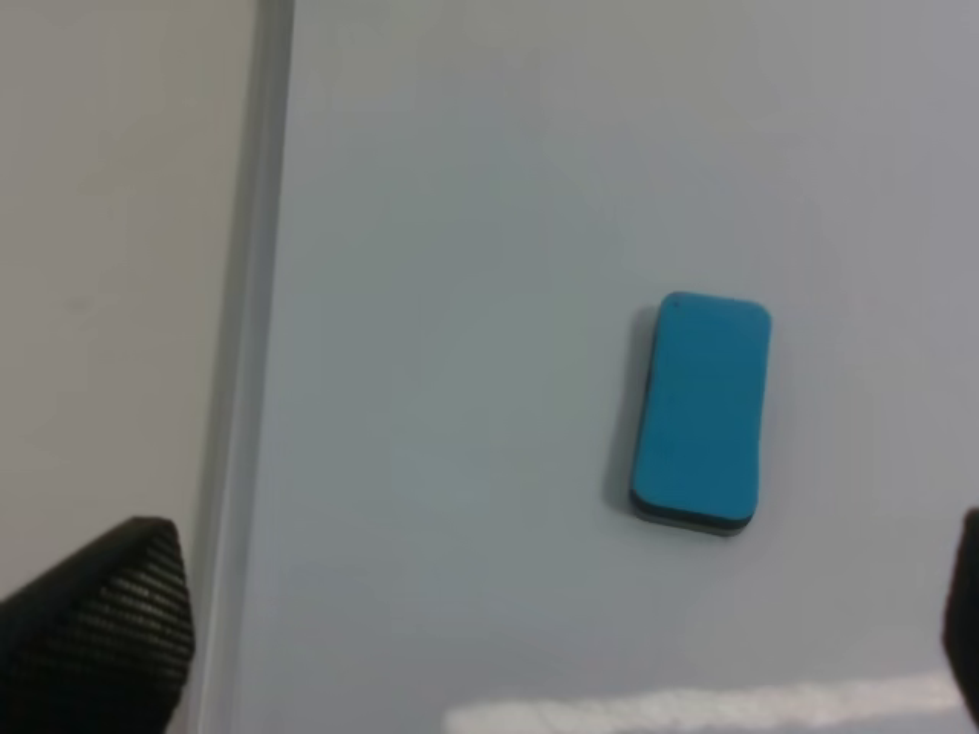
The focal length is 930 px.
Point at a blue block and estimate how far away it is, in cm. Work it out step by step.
Pixel: (695, 470)
Edge pixels: (645, 404), (760, 421)
Size in pixels = sqrt((760 - 645)**2 + (421 - 404)**2) = 116 px
Actual size ~ 4.7 cm
Distance = focal length * actual size / size in pixels = 930 * 4.7 / 116 = 37.7 cm
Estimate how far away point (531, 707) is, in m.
0.35
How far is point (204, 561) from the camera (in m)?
0.37
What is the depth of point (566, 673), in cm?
36.4
